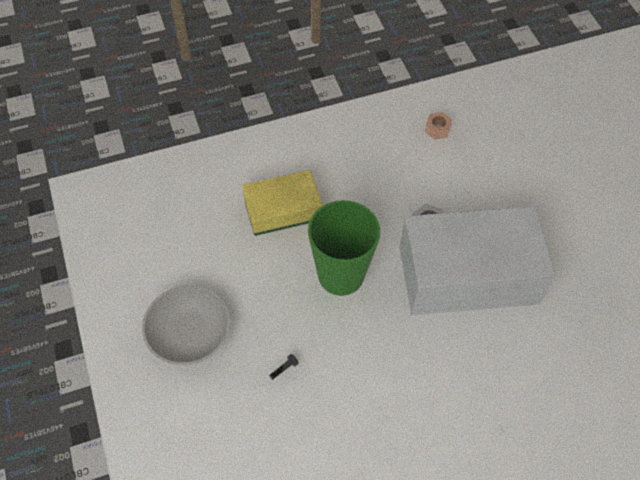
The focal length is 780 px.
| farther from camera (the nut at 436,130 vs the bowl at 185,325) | The nut. |
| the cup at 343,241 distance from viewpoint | 0.937 m. |
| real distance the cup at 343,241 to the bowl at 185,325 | 0.212 m. |
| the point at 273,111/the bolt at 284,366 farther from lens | The point at 273,111. |
